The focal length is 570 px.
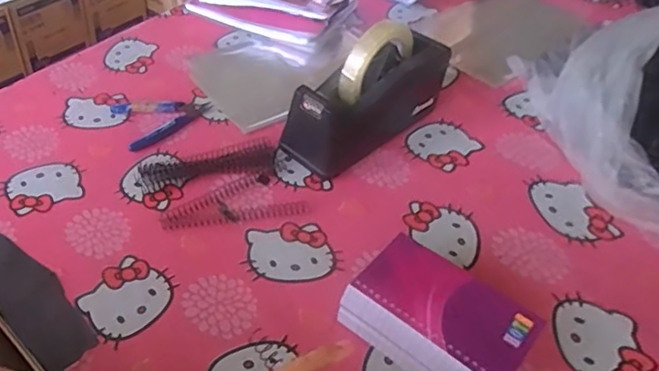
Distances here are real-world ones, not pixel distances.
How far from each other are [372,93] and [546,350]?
0.974 ft

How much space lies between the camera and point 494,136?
747mm

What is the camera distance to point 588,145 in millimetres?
693

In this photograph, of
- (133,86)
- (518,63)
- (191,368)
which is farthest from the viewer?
(518,63)

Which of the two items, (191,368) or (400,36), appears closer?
(191,368)

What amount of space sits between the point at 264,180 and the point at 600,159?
354 mm

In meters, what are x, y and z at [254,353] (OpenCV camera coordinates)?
(-0.065, 0.143, 0.490)

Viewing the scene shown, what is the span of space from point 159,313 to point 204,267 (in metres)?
0.063

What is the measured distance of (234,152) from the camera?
0.651 meters

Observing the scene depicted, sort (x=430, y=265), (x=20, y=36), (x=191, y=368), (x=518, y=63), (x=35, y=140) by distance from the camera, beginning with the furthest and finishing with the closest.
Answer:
1. (x=20, y=36)
2. (x=518, y=63)
3. (x=35, y=140)
4. (x=430, y=265)
5. (x=191, y=368)

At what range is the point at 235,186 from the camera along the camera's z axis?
619mm

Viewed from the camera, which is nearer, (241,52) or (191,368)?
(191,368)

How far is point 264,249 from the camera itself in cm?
56.8

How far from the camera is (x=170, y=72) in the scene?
770 mm

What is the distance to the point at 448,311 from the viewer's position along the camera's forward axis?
487mm

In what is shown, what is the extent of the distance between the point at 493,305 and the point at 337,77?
300 mm

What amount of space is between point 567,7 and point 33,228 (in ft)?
2.935

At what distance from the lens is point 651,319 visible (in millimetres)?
580

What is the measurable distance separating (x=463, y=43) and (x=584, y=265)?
43.5 centimetres

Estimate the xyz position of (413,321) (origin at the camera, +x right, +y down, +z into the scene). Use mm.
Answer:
(61, 105, 474)

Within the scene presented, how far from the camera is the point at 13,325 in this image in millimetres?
469

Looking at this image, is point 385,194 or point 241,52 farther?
point 241,52

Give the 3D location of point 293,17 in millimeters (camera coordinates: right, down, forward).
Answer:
(-56, -251, 853)
